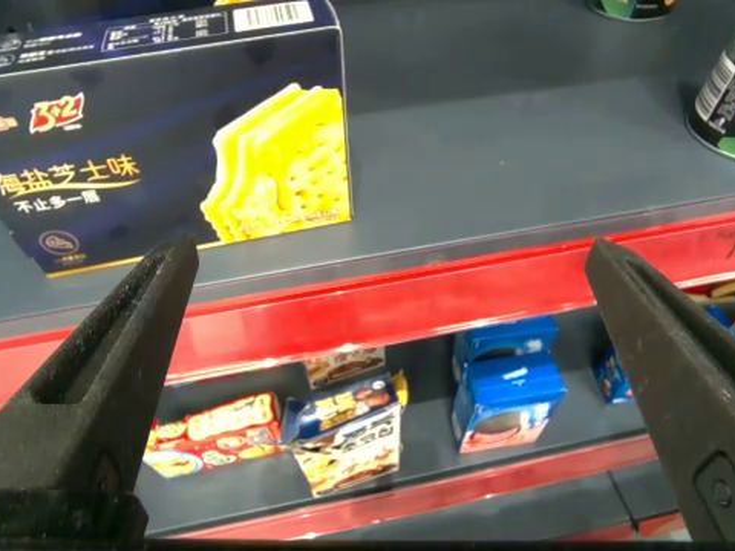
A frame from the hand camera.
Of the surface at (619, 300) and the surface at (417, 48), the one nearer the lens is the surface at (619, 300).
Of the surface at (564, 140) and the surface at (65, 326), the one nearer the lens is the surface at (65, 326).
Of the surface at (697, 485) and the surface at (480, 153), the one nearer the lens is the surface at (697, 485).
The distance from the camera to the surface at (392, 112) is 33 centimeters.
